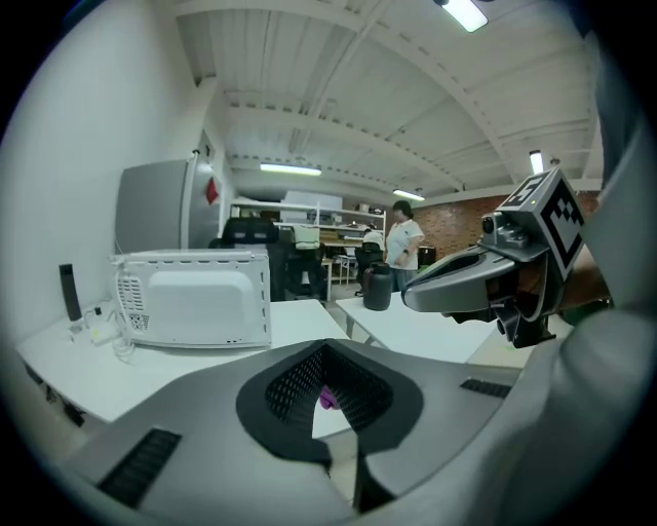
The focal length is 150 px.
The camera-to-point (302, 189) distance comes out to 397 cm.
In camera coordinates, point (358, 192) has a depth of 430 cm.
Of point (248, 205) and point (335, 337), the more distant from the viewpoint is point (248, 205).
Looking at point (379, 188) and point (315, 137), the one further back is point (379, 188).
